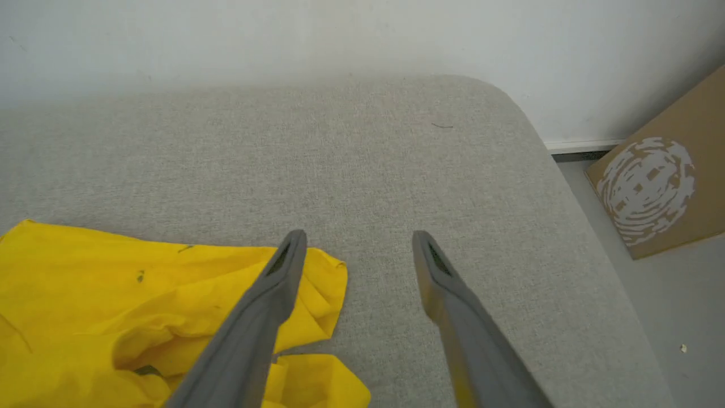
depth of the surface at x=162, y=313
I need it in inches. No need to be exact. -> 6 inches
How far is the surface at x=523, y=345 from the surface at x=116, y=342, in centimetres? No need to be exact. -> 22 centimetres
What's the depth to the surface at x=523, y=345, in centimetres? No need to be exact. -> 18 centimetres
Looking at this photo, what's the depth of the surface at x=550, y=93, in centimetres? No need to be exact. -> 48 centimetres
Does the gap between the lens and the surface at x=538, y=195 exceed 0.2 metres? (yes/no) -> Yes
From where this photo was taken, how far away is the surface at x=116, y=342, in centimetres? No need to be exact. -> 12 centimetres
